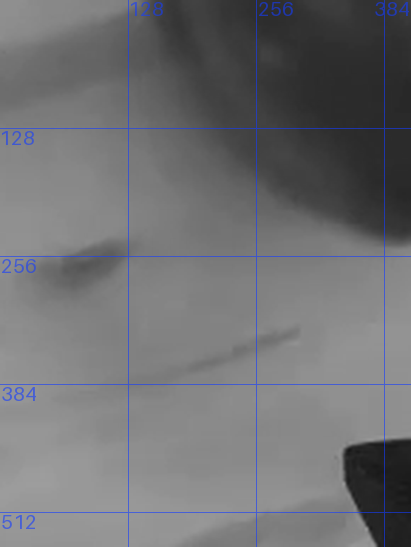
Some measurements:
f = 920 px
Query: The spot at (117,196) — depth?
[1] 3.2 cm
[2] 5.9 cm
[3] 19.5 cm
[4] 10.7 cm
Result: [3] 19.5 cm
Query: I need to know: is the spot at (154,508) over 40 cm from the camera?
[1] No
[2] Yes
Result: [1] No
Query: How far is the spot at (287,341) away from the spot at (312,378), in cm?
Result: 1.0 cm
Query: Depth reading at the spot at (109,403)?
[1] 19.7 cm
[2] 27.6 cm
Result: [1] 19.7 cm
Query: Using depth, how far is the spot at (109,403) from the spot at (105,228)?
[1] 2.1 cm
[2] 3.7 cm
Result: [2] 3.7 cm
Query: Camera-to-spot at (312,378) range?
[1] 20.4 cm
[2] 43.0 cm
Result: [1] 20.4 cm
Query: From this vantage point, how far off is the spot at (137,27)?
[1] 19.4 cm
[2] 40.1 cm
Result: [1] 19.4 cm
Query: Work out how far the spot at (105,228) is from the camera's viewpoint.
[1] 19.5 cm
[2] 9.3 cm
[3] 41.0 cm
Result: [1] 19.5 cm
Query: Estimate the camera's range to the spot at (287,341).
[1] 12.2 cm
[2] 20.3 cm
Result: [2] 20.3 cm
